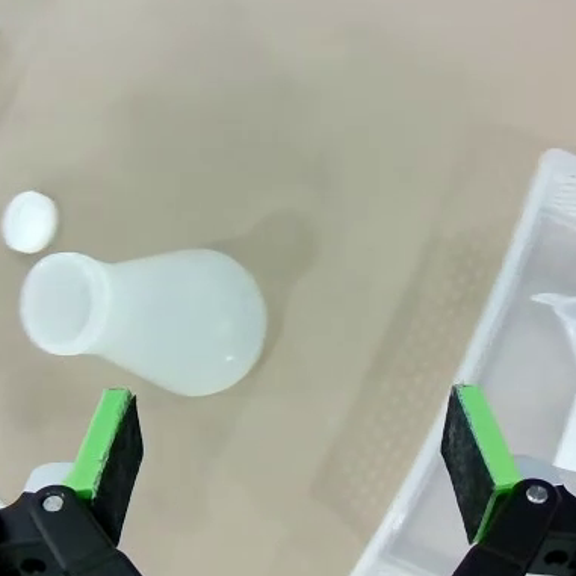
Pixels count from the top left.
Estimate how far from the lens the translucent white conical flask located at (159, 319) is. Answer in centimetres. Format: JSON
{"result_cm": 27.3}

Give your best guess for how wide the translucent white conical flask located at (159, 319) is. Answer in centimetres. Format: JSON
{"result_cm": 6.6}

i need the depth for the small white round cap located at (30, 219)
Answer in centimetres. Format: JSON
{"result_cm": 44.8}

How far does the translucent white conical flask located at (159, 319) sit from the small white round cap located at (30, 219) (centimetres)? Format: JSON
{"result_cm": 24.3}

